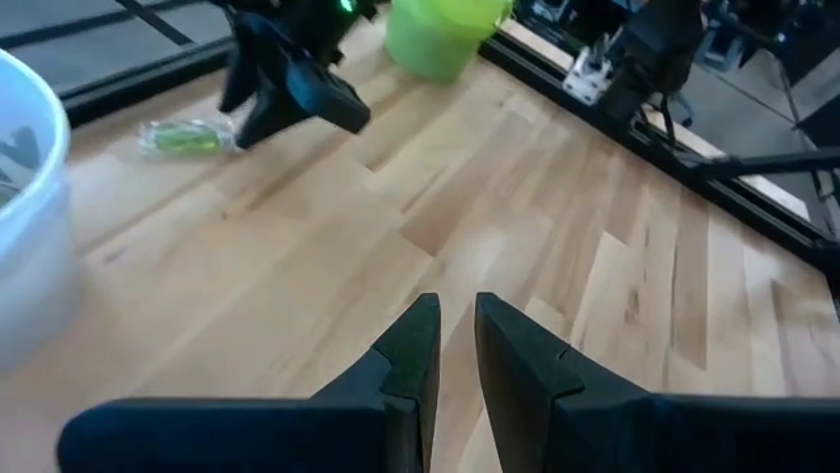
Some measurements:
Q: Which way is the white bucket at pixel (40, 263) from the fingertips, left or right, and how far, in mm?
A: left by 186 mm
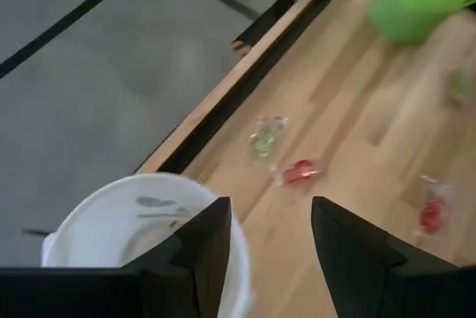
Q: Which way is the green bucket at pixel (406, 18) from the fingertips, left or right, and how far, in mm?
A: right by 212 mm
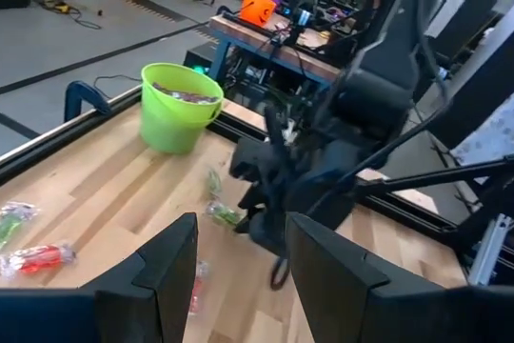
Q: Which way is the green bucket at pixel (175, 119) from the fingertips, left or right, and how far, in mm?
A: left by 79 mm
